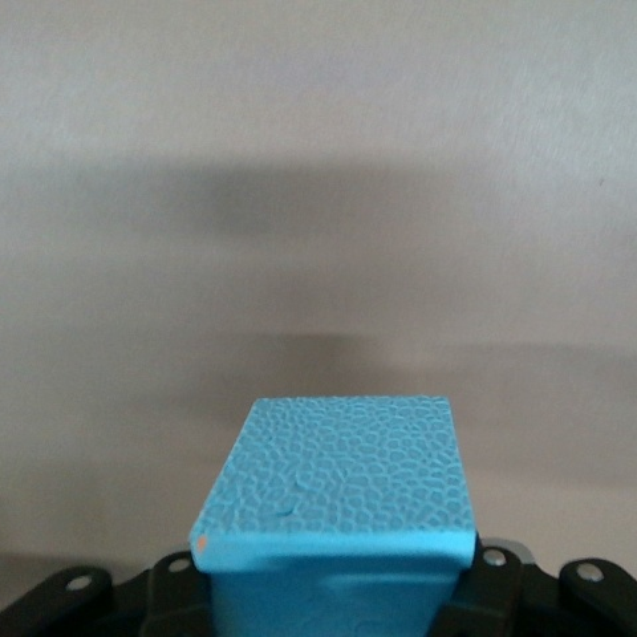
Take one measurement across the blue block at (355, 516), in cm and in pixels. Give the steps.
True size ≈ 5.8 cm
Edge pixels: (199, 516), (473, 516)
Apparent size = 473 − 199 = 274 px
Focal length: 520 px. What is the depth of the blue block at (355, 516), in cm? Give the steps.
Distance from the camera = focal length × true size / apparent size = 520 × 5.8 / 274 = 11.0 cm
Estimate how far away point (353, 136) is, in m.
0.21
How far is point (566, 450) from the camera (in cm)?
25.0
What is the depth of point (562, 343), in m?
0.23
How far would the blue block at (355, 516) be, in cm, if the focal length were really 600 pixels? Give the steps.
Distance from the camera = focal length × true size / apparent size = 600 × 5.8 / 274 = 12.7 cm
